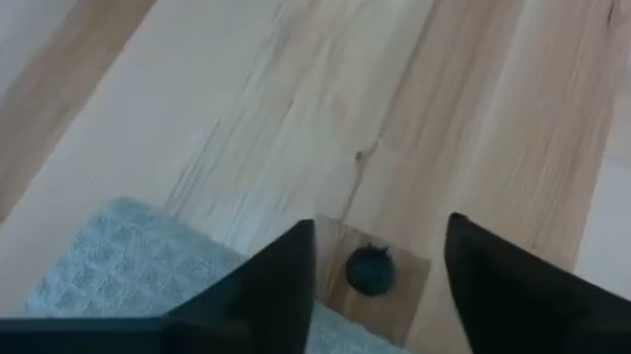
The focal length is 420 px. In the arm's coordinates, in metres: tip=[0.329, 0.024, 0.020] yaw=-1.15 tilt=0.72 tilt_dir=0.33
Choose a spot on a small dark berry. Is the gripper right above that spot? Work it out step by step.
Small dark berry: at (369, 269)
Spot straight below the gripper: (365, 251)
Gap right in the picture ≈ 0.002 m
Gap up in the picture ≈ -0.005 m
Picture right, in the arm's axes = (cos(yaw), sin(yaw)) = (cos(-1.15), sin(-1.15)) = (0.408, -0.913)
Picture up, in the arm's axes = (-sin(yaw), cos(yaw)) = (0.913, 0.408)
Move = gap right × picture right + gap up × picture up = 0.002 × (0.408, -0.913) + (-0.005) × (0.913, 0.408) = (-0.004, -0.004) m
Target = tip + move = (0.329, 0.024) + (-0.004, -0.004) = (0.325, 0.020) m
Distance to move = √((-0.004)² + (-0.004)²) = 0.006 m
Lined up (within 0.02 m)? 0.006 < 0.02, so yes
